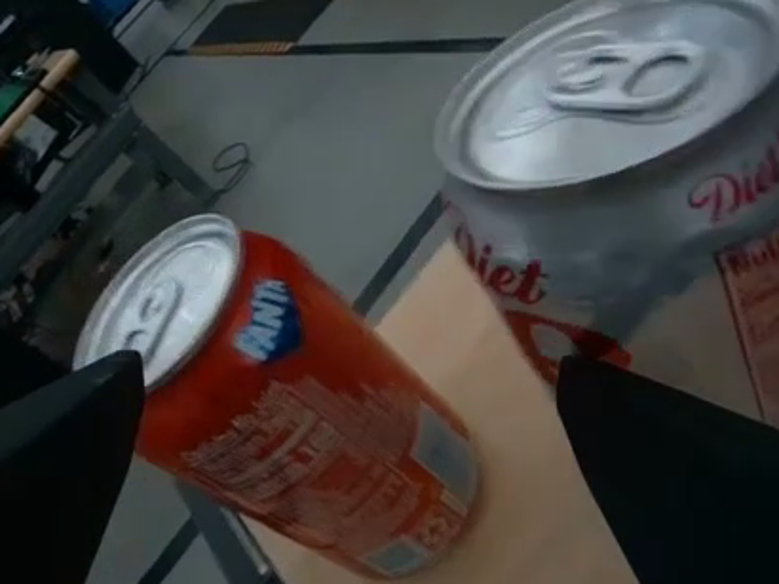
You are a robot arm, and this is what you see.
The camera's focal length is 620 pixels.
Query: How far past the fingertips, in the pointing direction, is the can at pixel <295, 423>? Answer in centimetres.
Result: about 2.5 centimetres
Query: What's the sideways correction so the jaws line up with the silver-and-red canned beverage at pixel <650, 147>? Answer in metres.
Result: 0.038 metres right
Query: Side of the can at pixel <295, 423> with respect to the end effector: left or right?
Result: left
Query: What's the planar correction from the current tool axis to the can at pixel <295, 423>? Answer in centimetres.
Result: 1.2 centimetres left; 2.4 centimetres down
